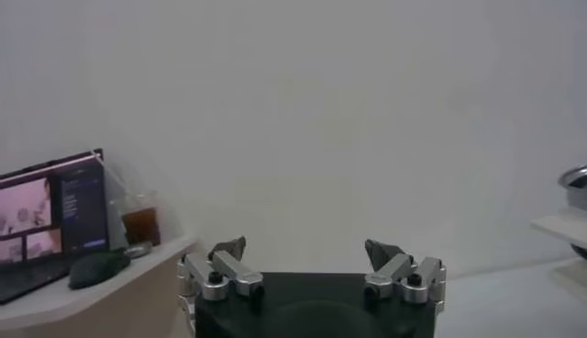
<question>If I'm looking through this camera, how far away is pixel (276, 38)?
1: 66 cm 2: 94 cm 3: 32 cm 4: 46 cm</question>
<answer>1: 66 cm</answer>
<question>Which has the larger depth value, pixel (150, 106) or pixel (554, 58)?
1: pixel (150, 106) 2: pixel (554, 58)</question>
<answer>1: pixel (150, 106)</answer>
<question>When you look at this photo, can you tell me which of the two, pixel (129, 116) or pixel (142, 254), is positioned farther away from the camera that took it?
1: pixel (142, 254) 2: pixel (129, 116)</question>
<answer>2: pixel (129, 116)</answer>
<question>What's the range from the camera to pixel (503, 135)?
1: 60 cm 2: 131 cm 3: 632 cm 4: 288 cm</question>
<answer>1: 60 cm</answer>
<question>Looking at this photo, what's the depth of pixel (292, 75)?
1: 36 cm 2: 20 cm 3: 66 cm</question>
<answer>3: 66 cm</answer>
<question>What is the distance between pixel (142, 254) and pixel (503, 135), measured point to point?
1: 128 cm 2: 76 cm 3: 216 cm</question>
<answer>2: 76 cm</answer>
